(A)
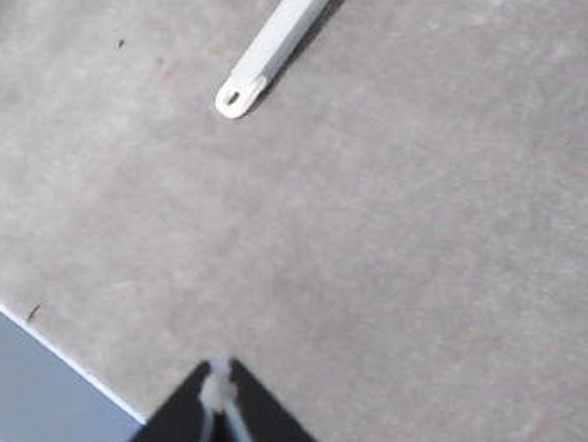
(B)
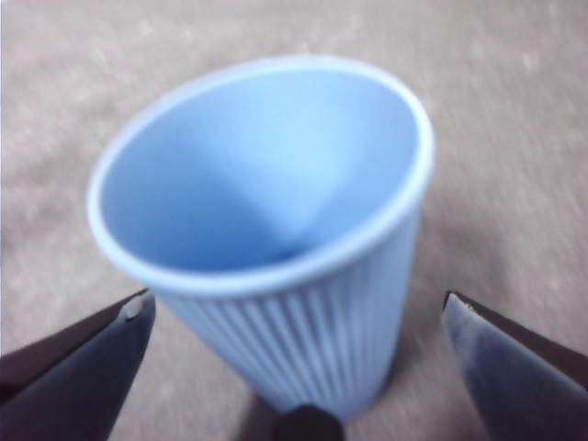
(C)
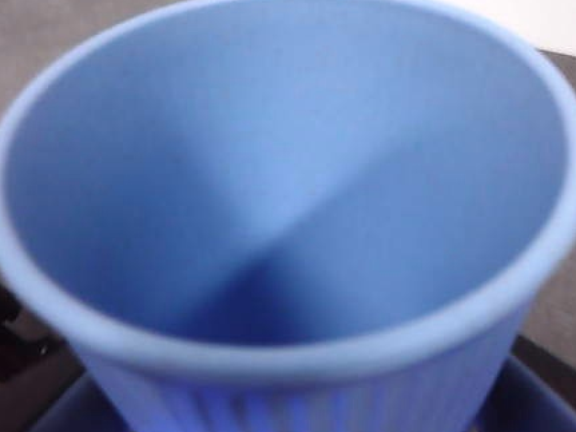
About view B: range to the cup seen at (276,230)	17 cm.
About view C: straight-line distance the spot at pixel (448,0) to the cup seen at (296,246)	69 cm.
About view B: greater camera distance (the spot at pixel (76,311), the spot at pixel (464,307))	The spot at pixel (76,311).
